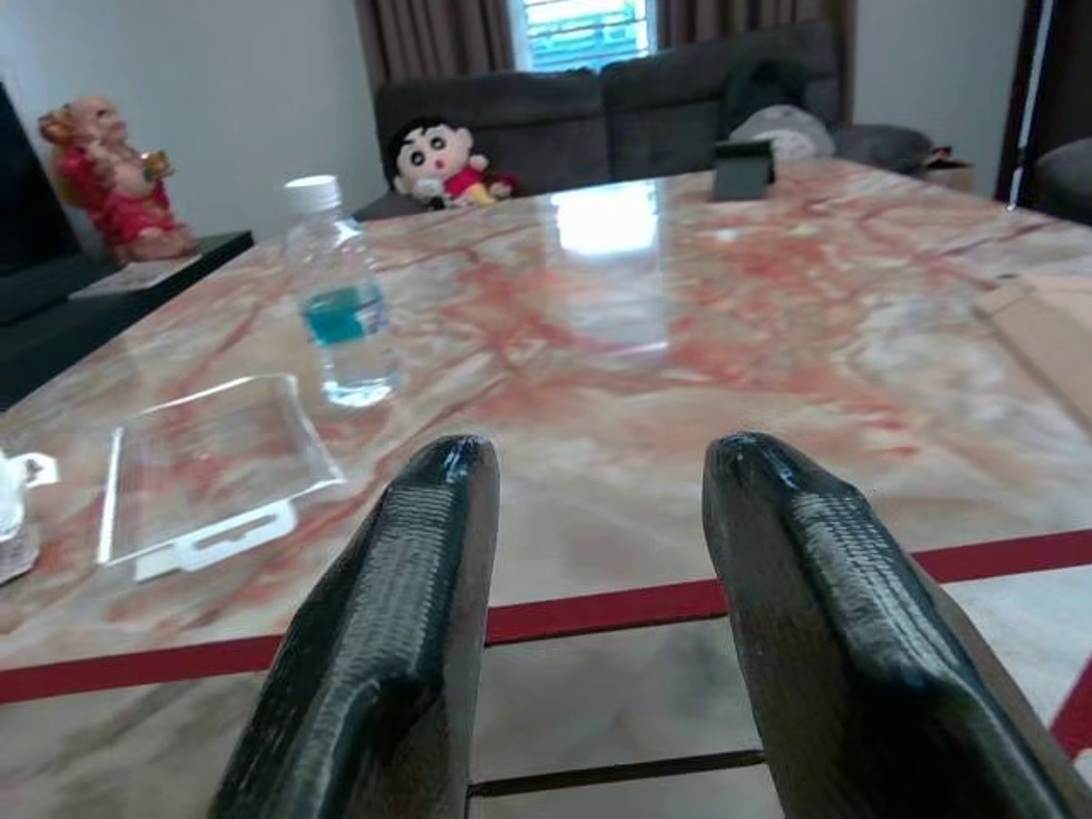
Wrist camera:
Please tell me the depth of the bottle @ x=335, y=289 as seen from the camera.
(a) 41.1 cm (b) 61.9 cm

a

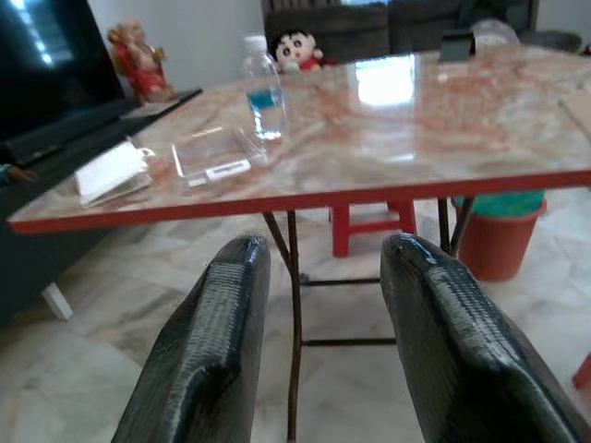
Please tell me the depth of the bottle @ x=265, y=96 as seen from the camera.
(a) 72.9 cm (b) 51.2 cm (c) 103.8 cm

b

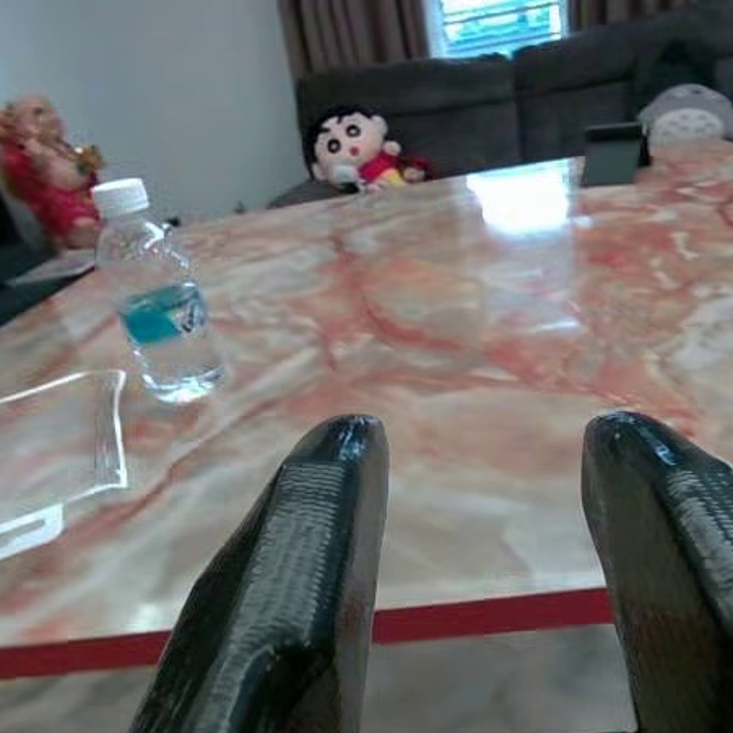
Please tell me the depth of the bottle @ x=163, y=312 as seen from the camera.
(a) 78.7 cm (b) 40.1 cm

b

